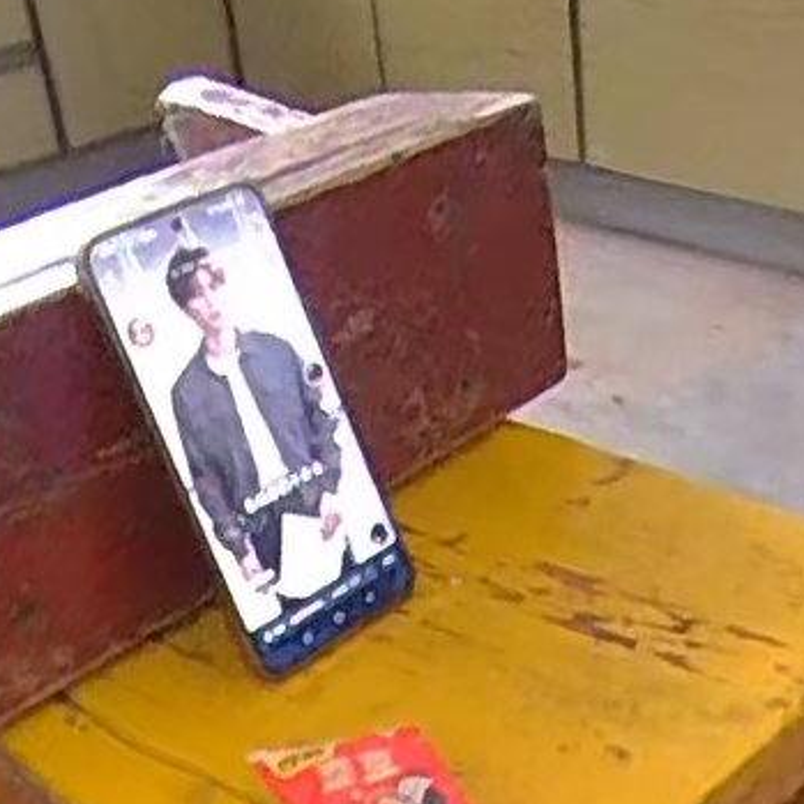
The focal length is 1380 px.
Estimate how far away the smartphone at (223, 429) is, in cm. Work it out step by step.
Edges: (158, 210), (350, 633)
Actual span parallel to the image plane ≈ 16.2 cm
Span in the image = sqrt((350 - 158)^2 + (633 - 210)^2) = 465 px
Depth = focal length * actual span / span in the image = 1380 * 16.2 / 465 = 48.1 cm
